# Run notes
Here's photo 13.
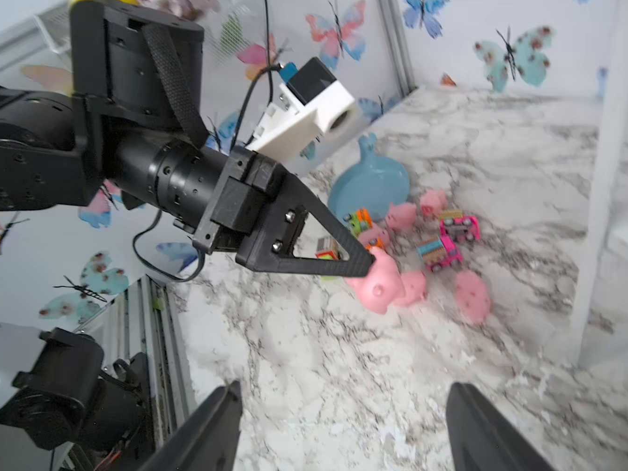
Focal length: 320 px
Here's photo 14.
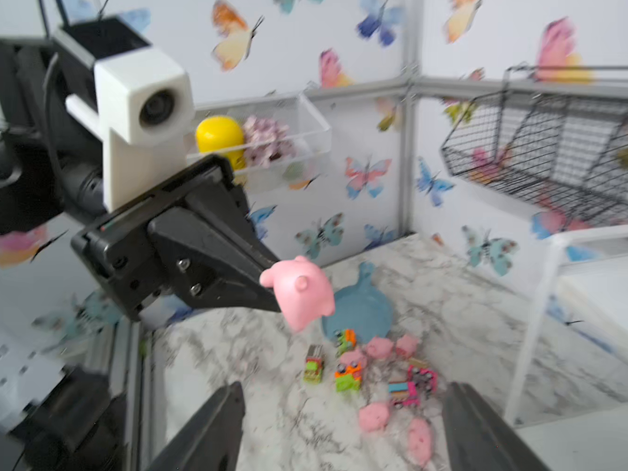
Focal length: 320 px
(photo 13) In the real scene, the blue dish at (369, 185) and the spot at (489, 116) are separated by 0.246 meters, point to point.
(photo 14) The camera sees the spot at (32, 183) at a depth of 0.218 meters.
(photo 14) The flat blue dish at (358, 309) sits 0.670 meters from the camera.
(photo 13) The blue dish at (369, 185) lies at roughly 0.548 meters from the camera.
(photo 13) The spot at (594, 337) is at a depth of 0.267 meters.
